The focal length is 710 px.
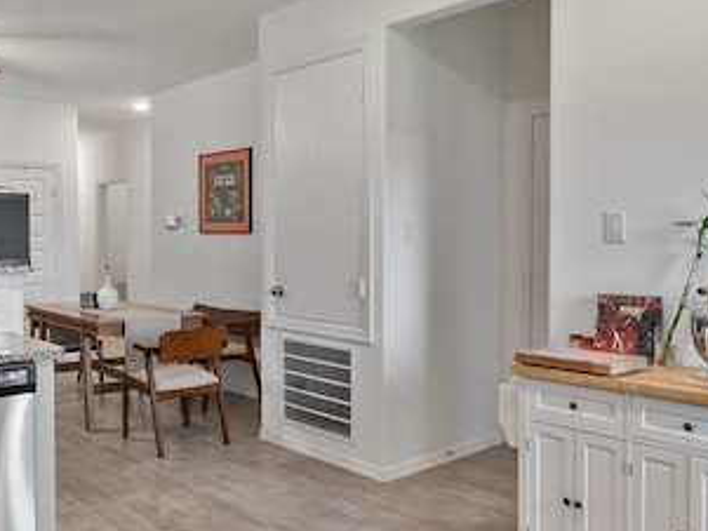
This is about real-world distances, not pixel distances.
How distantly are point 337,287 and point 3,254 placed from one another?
175 cm

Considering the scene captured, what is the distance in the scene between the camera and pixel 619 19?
2.78 metres

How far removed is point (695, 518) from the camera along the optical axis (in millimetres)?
2276

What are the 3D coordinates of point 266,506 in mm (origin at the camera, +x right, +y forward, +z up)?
(-425, 3469, -1155)

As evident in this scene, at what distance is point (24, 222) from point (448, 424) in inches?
99.4

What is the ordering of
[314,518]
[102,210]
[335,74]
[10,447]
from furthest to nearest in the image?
[102,210], [335,74], [314,518], [10,447]

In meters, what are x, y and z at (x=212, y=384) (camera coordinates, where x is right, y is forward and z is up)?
(-0.87, 4.38, -0.72)

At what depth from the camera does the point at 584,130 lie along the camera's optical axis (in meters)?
2.91

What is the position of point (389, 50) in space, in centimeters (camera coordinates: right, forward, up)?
(18, 369, 114)

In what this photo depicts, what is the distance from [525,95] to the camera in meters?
4.28

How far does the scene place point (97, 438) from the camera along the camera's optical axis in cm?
458

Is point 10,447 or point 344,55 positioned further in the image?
point 344,55

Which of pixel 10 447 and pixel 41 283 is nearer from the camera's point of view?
pixel 10 447

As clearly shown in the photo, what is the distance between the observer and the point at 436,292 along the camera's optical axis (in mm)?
4023

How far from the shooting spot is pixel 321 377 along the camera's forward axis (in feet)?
13.7

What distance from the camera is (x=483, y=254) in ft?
14.1

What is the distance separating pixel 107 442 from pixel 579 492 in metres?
3.04

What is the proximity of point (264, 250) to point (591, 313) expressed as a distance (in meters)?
2.20

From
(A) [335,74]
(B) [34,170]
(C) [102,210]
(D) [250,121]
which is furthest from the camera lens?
(C) [102,210]

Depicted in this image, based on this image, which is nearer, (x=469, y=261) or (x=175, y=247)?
(x=469, y=261)

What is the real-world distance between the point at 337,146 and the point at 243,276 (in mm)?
2103

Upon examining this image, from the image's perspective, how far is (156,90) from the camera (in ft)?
21.8

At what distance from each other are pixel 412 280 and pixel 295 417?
47.1 inches
